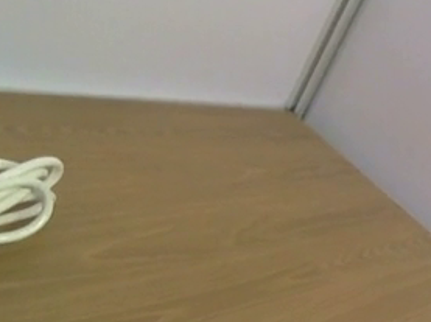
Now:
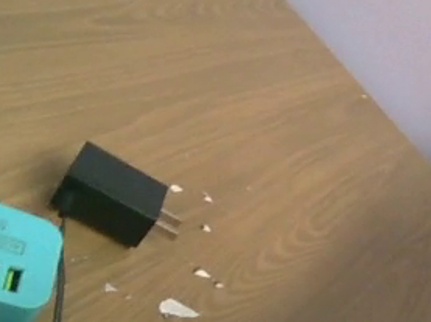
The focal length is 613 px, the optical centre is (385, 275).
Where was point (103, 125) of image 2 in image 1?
out of view
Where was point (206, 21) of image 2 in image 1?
[370, 262]
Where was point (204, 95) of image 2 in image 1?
out of view
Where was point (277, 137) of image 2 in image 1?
out of view
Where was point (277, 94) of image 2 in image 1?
[430, 312]
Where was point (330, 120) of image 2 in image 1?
out of view
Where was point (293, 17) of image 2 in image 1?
out of view
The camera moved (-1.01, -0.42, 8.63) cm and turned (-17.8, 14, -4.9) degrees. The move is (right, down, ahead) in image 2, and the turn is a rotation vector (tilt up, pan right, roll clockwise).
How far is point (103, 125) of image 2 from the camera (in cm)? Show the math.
Match in image 1: out of view, so can't triangulate
Estimated depth ≈ 37.1 cm
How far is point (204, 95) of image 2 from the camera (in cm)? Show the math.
Match in image 1: out of view, so can't triangulate
Estimated depth ≈ 46.3 cm
